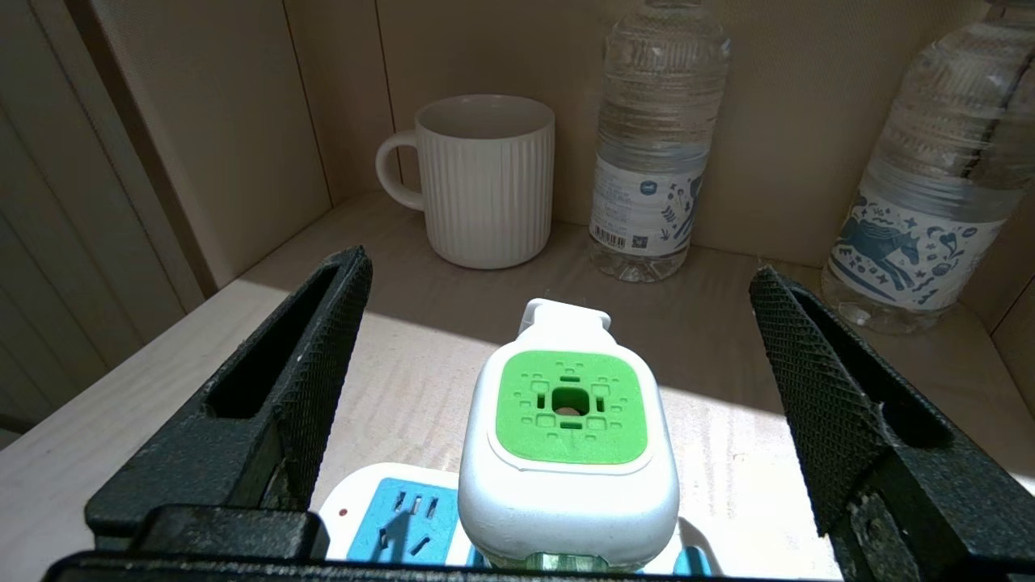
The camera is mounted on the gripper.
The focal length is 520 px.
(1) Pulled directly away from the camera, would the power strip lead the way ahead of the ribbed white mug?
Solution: No.
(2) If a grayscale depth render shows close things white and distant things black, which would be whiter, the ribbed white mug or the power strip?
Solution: The power strip.
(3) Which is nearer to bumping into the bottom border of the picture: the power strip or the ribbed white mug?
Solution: The power strip.
